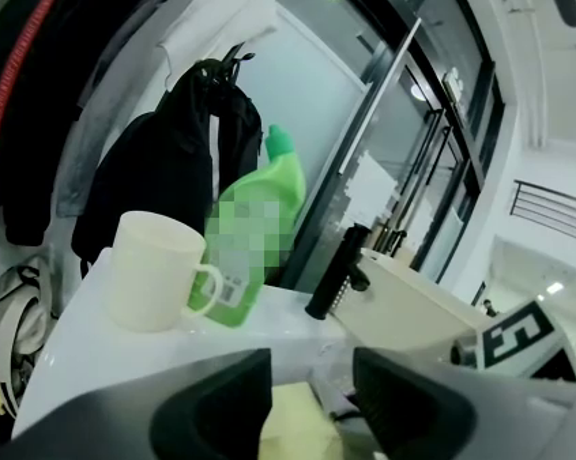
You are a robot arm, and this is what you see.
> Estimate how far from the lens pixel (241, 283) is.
Approximately 22.4 cm.
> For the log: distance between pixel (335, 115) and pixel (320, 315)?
Approximately 122.1 cm.
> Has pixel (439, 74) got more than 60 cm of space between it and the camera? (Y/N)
Y.
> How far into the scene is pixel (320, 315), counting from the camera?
Approximately 35.5 cm.
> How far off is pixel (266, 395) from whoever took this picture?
Approximately 9.1 cm.
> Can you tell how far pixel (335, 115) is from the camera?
Approximately 117.4 cm.
